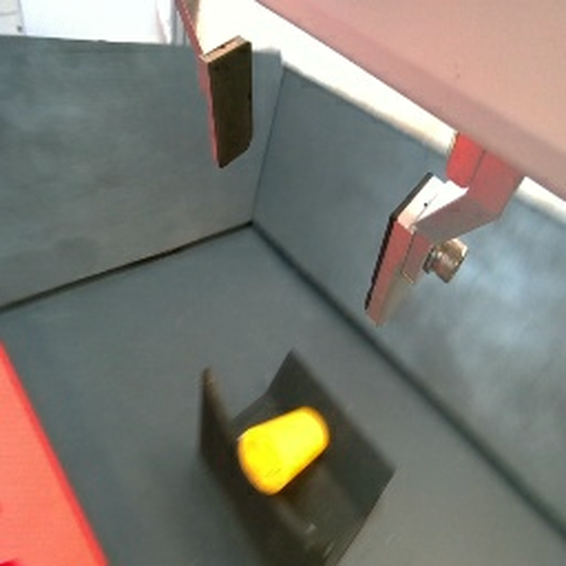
Taking 0.2 m as the threshold, is point (21, 186) beyond it from the camera? Format: JSON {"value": true}
Of point (213, 542) and point (69, 319), which is a longer way from the camera? Format: JSON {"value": "point (69, 319)"}
For point (186, 425) and point (460, 206), how much farther from the camera is the first in m? Format: JSON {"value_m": 0.217}
